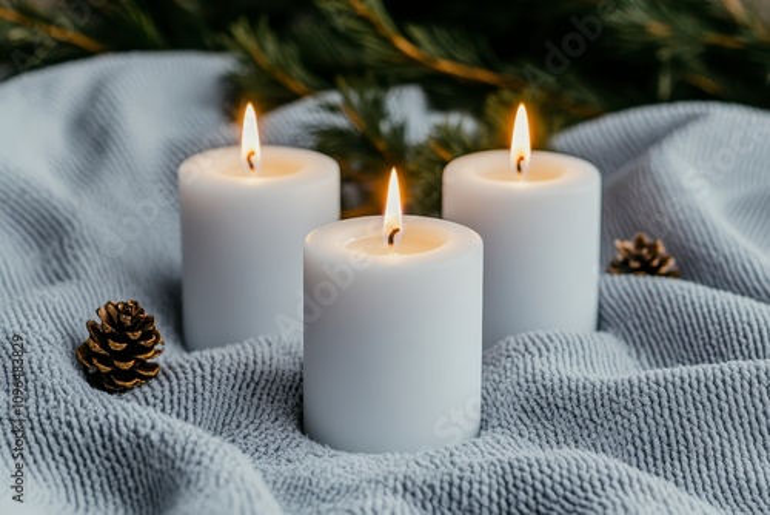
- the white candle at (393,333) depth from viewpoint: 74.7 centimetres
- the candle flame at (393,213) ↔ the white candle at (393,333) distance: 5.5 centimetres
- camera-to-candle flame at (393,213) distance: 77.6 centimetres
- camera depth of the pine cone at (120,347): 79.0 centimetres
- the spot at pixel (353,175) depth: 98.5 centimetres
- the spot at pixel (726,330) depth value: 82.2 centimetres
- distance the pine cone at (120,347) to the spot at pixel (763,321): 26.9 centimetres
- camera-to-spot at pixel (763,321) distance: 81.8 centimetres
